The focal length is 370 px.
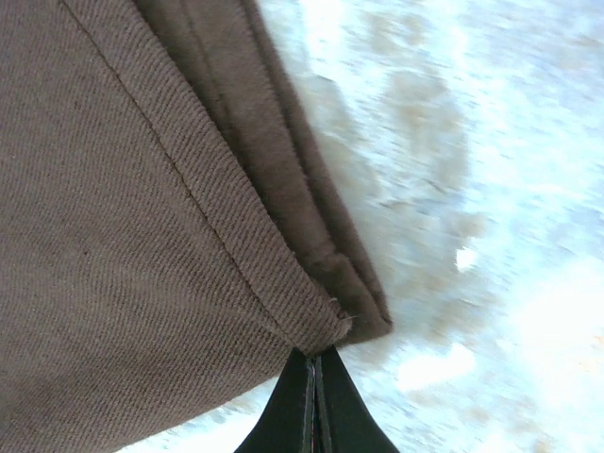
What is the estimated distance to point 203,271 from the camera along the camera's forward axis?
0.321 feet

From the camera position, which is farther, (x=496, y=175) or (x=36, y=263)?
(x=36, y=263)

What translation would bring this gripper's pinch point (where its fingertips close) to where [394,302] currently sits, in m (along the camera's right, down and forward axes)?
(0.022, -0.015, 0.004)

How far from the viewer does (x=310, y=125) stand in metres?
0.09

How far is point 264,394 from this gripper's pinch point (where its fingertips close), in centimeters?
2.5

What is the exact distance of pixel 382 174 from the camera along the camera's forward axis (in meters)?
0.09

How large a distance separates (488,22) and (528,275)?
0.06m

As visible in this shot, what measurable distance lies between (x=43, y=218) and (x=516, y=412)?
144 millimetres

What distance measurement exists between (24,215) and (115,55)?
55 millimetres

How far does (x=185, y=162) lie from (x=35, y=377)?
0.290 ft

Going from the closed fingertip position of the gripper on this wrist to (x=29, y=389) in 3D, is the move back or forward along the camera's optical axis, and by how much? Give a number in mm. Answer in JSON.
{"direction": "forward", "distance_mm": 23}

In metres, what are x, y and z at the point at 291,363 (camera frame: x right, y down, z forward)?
(-0.003, 0.029, 0.079)

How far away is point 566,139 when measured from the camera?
86 mm

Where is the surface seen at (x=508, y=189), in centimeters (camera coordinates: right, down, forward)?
(4.9, -0.9, 8.9)

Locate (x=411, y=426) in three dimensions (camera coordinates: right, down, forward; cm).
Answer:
(3.0, 5.7, 10.5)

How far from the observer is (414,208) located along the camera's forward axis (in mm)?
93

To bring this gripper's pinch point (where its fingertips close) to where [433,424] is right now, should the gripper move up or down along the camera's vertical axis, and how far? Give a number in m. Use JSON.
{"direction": "down", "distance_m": 0.021}

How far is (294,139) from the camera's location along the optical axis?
9.2 cm

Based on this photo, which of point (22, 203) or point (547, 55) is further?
point (22, 203)

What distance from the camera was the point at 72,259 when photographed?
0.11 metres

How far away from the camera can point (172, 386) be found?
0.10 metres

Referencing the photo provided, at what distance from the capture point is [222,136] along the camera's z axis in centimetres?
9.3

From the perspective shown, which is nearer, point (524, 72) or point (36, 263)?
point (524, 72)

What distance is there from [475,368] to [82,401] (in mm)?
115

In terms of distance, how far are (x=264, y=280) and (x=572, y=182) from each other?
77mm
